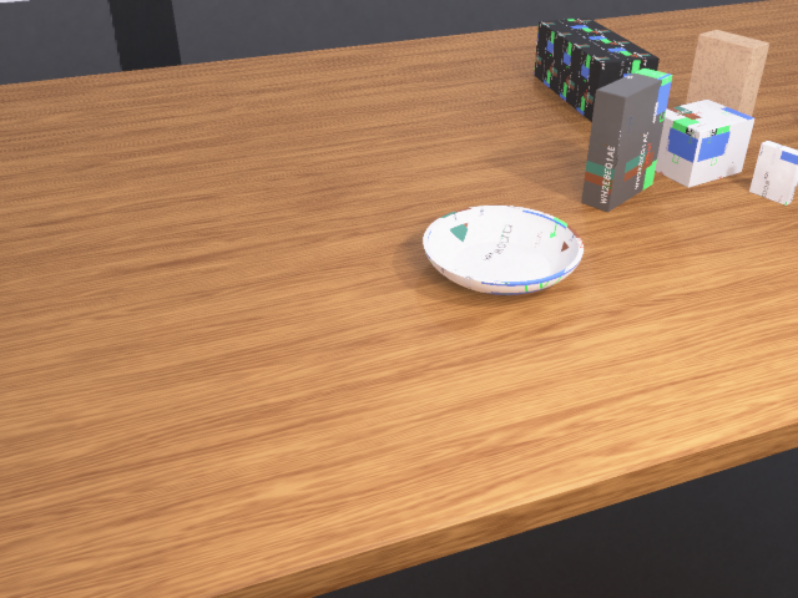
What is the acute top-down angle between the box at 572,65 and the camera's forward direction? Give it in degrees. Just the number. 14
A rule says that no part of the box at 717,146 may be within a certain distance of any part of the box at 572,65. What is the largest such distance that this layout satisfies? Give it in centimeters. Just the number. 11
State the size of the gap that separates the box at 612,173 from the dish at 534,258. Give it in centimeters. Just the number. 9
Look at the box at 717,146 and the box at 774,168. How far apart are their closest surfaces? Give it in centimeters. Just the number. 4
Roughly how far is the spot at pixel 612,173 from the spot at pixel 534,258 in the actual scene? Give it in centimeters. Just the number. 13
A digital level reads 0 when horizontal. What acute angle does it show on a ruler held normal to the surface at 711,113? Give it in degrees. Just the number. 90
